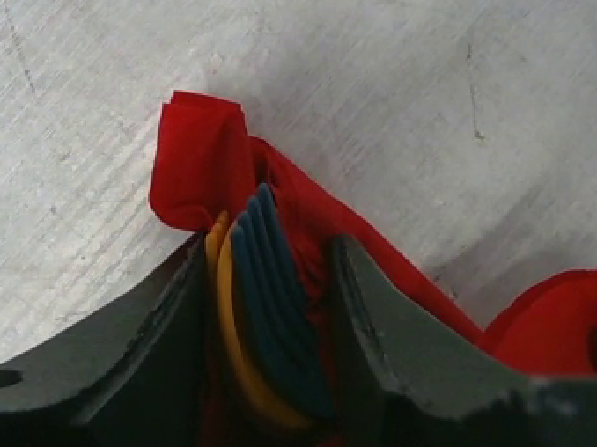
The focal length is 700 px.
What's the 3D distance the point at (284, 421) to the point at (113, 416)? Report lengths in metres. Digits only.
0.066

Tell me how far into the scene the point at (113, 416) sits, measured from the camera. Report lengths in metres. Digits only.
0.066

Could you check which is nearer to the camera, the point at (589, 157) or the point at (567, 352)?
point at (567, 352)

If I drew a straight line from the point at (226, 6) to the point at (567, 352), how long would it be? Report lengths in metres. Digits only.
0.099

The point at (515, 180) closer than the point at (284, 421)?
No

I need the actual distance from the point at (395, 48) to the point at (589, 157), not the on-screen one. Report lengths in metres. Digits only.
0.051

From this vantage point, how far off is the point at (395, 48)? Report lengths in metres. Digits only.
0.150

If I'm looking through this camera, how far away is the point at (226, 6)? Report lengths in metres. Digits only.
0.148

